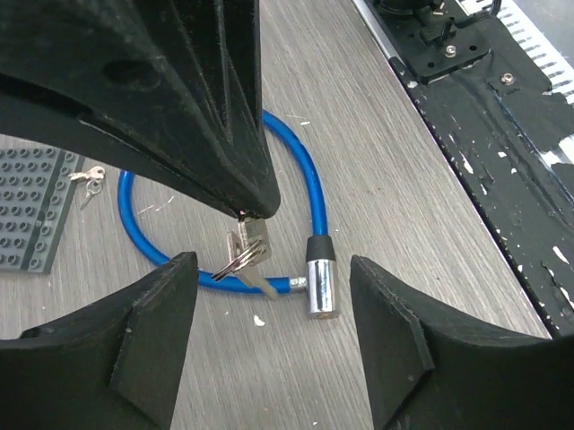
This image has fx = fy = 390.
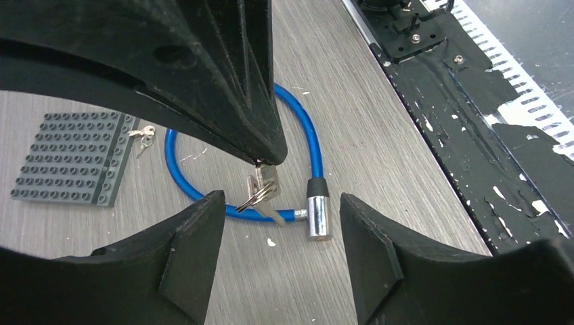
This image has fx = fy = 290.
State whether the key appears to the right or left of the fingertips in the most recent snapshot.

left

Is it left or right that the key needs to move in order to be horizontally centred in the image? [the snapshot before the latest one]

right

